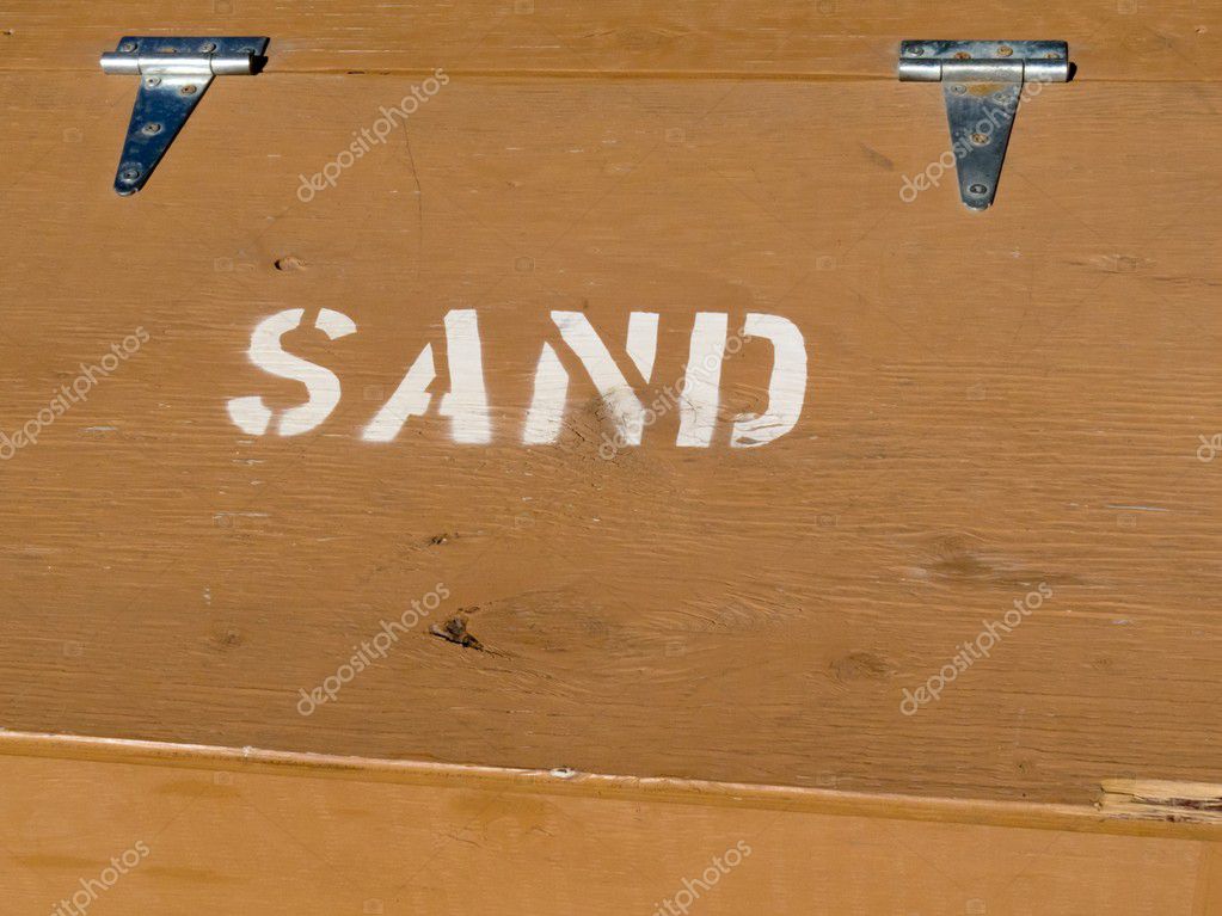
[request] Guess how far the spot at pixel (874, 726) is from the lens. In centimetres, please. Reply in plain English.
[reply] The z-distance from the camera to the spot at pixel (874, 726) is 104.0 cm.
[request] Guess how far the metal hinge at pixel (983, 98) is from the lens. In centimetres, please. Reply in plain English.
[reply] The z-distance from the camera to the metal hinge at pixel (983, 98) is 124.3 cm.
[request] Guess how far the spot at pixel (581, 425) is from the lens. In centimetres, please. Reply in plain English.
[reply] The z-distance from the camera to the spot at pixel (581, 425) is 114.3 cm.
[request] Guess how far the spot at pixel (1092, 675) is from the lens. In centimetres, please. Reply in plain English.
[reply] The z-distance from the camera to the spot at pixel (1092, 675) is 104.3 cm.
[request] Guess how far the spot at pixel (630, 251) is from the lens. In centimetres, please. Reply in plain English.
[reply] The z-distance from the camera to the spot at pixel (630, 251) is 119.8 cm.
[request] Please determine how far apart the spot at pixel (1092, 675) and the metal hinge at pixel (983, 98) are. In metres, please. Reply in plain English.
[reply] Measured point to point, the spot at pixel (1092, 675) and the metal hinge at pixel (983, 98) are 0.400 m apart.
